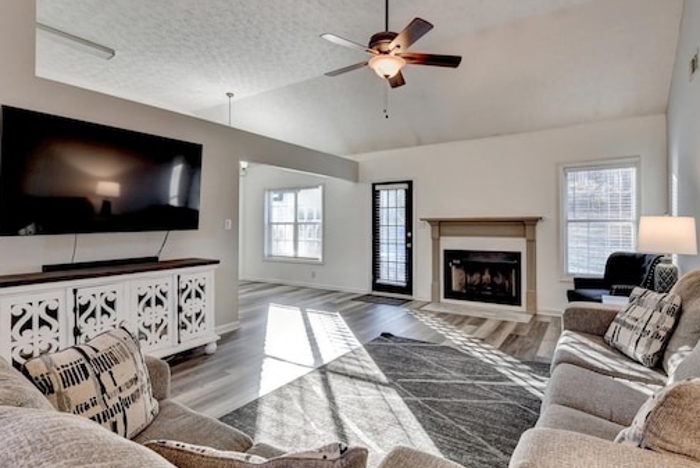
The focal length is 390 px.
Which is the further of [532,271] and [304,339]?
[532,271]

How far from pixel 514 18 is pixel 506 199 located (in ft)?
8.14

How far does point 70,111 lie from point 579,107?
5.47 metres

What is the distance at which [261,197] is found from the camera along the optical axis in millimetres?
8297

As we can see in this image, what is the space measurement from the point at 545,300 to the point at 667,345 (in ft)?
10.9

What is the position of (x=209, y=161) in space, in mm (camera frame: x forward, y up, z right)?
(4314, 809, -1552)

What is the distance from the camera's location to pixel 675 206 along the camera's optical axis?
3833 mm

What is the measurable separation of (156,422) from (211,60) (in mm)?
4488

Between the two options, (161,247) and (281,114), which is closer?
(161,247)

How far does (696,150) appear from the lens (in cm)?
282

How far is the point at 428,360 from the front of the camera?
3624 mm

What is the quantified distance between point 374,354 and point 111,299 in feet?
7.55

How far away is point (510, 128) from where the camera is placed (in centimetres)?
540

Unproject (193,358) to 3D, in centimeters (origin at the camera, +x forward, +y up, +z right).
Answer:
(374, -116, -145)

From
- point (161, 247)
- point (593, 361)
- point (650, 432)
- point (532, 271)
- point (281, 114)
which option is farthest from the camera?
point (281, 114)

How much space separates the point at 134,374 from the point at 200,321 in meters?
2.39

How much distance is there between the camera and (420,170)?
6.31 m

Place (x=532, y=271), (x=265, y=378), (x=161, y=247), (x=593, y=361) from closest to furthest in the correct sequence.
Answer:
1. (x=593, y=361)
2. (x=265, y=378)
3. (x=161, y=247)
4. (x=532, y=271)

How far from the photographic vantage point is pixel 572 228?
16.8ft

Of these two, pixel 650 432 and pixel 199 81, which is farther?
pixel 199 81

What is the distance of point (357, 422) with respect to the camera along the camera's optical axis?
2556mm

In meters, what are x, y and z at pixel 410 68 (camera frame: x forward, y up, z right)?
(4.92, 2.16, 0.79)

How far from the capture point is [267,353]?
3863mm
